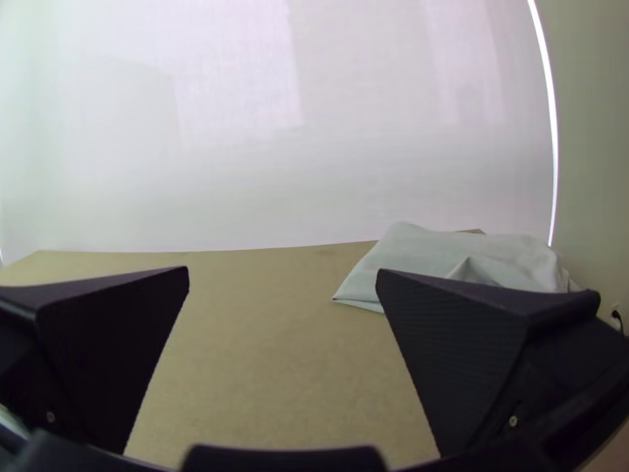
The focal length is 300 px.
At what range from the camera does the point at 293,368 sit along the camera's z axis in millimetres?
272

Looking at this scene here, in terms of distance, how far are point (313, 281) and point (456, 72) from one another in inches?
19.32

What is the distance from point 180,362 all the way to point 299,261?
279 mm

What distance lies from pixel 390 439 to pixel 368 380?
0.07 m

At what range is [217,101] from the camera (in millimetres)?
527

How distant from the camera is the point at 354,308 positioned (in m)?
0.36

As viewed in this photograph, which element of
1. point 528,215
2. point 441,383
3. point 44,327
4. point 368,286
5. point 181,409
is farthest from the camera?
point 528,215

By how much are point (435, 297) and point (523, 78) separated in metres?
0.70

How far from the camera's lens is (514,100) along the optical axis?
0.50 meters

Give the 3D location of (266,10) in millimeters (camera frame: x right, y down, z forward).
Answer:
(-86, -442, 466)

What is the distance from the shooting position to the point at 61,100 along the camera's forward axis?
0.52m

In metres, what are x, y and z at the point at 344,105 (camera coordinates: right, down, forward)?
(0.061, -0.243, 0.524)

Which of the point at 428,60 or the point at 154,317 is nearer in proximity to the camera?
the point at 154,317

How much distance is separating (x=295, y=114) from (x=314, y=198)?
0.17 m

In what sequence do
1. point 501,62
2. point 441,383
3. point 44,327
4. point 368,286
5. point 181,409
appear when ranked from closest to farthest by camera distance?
point 44,327
point 441,383
point 181,409
point 368,286
point 501,62

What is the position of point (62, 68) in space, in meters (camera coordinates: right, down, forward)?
(-0.671, -0.431, 0.493)

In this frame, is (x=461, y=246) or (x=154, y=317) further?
(x=461, y=246)

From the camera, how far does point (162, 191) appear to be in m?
0.59

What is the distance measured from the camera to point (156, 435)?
181 mm

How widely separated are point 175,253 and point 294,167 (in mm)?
315

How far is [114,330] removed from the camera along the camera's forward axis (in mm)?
60

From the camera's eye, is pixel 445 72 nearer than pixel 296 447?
No

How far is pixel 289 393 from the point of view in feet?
0.79
